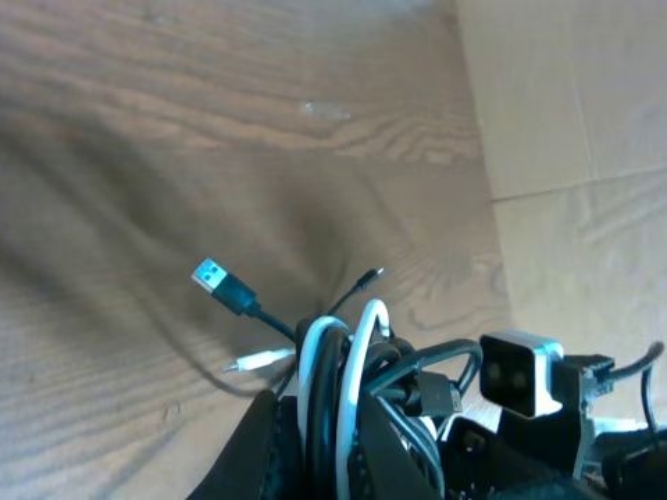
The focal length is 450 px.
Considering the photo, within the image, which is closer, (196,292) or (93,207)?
(93,207)

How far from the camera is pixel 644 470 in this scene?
262 mm

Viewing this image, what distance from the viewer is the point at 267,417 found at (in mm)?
76

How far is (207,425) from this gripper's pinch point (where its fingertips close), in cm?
23.0

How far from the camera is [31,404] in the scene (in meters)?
0.21

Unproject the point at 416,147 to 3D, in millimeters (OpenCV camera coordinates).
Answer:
(113, -141, 630)

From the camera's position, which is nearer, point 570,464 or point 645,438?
point 570,464

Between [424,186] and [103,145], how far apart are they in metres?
0.46

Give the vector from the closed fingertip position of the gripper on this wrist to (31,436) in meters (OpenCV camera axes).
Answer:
(-0.142, 0.057, 0.115)

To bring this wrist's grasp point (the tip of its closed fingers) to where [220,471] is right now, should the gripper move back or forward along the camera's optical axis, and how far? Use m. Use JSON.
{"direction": "back", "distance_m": 0.035}

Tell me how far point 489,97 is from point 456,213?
265 millimetres

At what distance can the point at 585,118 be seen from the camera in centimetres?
75.7

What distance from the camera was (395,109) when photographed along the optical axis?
23.29 inches

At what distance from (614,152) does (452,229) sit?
29.9 centimetres

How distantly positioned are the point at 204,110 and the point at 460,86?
24.46 inches

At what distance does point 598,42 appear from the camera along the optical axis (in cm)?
73.5

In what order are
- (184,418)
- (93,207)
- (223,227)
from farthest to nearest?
(223,227)
(184,418)
(93,207)

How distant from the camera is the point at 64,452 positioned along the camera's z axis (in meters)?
0.22

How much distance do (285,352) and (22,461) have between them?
0.620ft

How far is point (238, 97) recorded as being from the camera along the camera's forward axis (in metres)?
0.36

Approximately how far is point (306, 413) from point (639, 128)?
0.83 meters

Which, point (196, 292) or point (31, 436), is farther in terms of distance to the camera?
point (196, 292)

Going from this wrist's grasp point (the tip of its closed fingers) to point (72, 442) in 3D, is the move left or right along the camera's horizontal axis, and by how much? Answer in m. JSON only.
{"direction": "left", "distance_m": 0.130}

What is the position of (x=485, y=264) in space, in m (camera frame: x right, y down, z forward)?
(0.267, 0.026, 0.809)

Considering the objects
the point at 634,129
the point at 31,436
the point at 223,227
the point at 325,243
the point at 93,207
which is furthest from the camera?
the point at 634,129

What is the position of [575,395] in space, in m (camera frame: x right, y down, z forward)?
(0.131, 0.079, 0.249)

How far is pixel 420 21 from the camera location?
70.8cm
